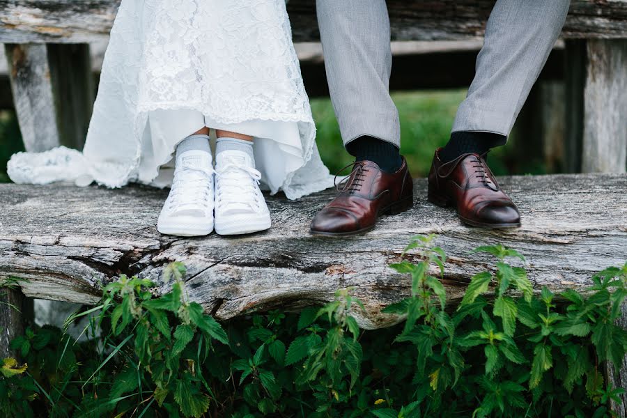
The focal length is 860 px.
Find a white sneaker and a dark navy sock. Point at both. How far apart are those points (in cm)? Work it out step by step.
White sneaker: pixel (189, 197), depth ≈ 174.5 cm
Dark navy sock: pixel (470, 143), depth ≈ 182.3 cm
Gap in the image plane ≈ 59.7 cm
Depth gap = 182.3 − 174.5 = 7.8 cm
Distance = √(gap in the image plane² + depth gap²) = √(59.7² + 7.8²) = 60.2 cm
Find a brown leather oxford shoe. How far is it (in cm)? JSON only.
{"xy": [365, 200], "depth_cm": 171.6}
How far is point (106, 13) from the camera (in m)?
2.298
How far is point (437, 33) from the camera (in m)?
2.332
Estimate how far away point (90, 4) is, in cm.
228.8
